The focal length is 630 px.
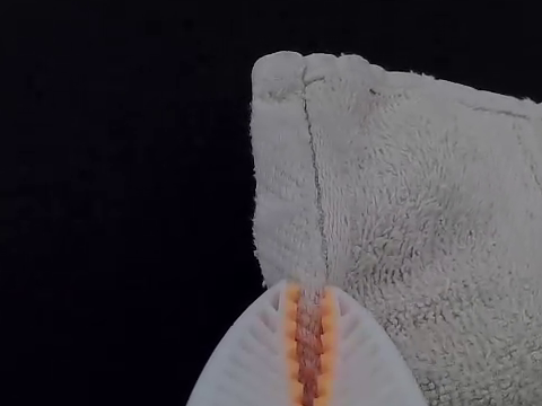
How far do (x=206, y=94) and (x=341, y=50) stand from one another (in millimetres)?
53

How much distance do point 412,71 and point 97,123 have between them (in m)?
0.116

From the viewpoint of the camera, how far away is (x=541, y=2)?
235 millimetres

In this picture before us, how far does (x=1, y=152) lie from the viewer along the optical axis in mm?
211

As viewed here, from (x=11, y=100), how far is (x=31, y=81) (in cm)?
1.1

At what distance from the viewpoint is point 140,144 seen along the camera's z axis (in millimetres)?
211

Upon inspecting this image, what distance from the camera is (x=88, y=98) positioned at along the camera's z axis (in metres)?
0.219

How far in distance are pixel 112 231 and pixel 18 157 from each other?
0.050 meters

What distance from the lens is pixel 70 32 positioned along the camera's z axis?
0.761 feet

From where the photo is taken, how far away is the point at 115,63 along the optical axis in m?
0.225

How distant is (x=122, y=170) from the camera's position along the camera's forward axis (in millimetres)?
208

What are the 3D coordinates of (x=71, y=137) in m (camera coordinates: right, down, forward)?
(-0.072, -0.023, 0.213)

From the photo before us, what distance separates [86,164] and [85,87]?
3.3 centimetres

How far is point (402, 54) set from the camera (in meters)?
0.224

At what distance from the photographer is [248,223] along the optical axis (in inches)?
7.86

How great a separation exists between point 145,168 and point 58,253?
42mm

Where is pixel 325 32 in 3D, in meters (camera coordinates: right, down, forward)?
(0.020, -0.065, 0.228)

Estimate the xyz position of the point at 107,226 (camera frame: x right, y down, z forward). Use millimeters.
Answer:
(-54, 8, 200)
